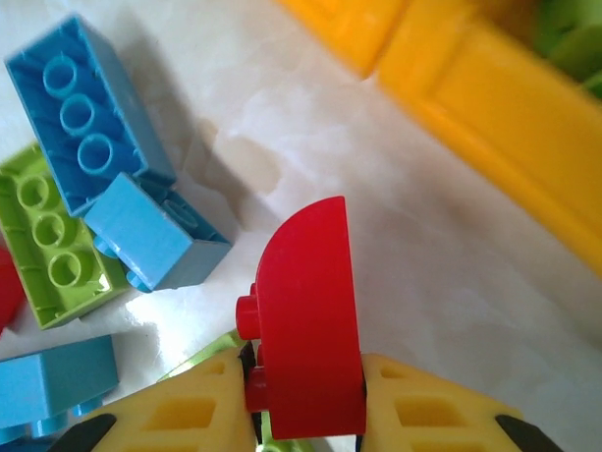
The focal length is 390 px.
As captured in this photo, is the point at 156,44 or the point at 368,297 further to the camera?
the point at 156,44

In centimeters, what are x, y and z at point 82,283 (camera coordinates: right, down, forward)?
(-7.9, 2.1, 13.9)

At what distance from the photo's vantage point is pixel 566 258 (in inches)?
4.70

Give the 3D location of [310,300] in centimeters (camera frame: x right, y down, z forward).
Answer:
(0.2, 1.5, 7.7)

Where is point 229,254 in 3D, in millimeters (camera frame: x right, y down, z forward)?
(-26, 10, 139)

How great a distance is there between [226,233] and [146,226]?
34 millimetres

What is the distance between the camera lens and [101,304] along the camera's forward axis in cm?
14.0

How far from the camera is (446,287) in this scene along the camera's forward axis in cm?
12.5

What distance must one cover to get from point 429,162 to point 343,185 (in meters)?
0.030

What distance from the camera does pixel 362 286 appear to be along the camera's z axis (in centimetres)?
13.0

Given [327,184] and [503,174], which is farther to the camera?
[327,184]

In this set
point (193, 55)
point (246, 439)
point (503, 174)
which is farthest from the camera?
point (193, 55)

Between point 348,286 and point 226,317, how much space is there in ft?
0.242

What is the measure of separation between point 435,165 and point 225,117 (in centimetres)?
7.8

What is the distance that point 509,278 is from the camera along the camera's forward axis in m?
0.122

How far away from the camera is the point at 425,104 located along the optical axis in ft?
0.323

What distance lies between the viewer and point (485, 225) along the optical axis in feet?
0.409

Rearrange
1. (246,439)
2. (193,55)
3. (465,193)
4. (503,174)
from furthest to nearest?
1. (193,55)
2. (465,193)
3. (503,174)
4. (246,439)

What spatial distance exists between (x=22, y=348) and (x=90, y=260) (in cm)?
4.9

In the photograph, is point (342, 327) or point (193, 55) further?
point (193, 55)

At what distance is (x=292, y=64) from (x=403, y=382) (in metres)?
0.115

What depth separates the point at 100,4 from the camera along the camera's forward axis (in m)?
0.160

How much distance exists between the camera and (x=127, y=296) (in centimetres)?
14.5
